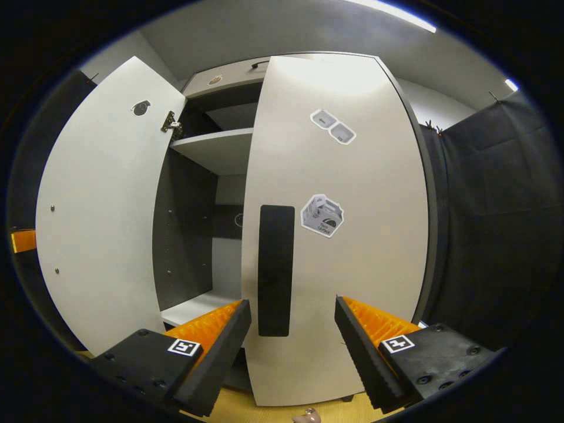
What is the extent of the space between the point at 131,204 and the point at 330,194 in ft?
1.112

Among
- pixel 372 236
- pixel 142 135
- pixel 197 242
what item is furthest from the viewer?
pixel 197 242

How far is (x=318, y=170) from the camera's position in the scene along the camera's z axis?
205 mm

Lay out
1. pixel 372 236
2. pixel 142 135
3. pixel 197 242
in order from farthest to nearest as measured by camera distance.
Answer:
pixel 197 242
pixel 142 135
pixel 372 236

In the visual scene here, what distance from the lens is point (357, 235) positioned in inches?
7.69

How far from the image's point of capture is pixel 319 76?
236 millimetres

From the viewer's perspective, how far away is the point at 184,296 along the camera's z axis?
1.353 ft

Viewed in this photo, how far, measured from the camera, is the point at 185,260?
0.440m

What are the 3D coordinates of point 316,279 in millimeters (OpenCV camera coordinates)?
(38, 84, 190)

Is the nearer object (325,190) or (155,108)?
(325,190)

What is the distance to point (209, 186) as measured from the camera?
0.560m

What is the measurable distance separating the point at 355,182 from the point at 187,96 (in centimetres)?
47.1

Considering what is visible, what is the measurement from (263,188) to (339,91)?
0.701 ft

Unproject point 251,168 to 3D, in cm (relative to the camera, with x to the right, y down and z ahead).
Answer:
(-3.5, -5.5, 20.6)

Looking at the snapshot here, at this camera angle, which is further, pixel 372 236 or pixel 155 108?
pixel 155 108

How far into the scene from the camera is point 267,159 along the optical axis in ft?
0.682

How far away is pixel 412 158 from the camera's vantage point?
20.8cm

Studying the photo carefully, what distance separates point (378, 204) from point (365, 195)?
2.1 centimetres

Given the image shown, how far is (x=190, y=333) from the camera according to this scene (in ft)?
0.262

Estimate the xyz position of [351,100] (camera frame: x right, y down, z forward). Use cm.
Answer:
(10.3, -19.2, 22.4)

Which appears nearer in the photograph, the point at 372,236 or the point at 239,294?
the point at 372,236

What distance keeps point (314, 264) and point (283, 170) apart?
4.76 inches

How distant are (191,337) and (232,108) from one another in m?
0.573
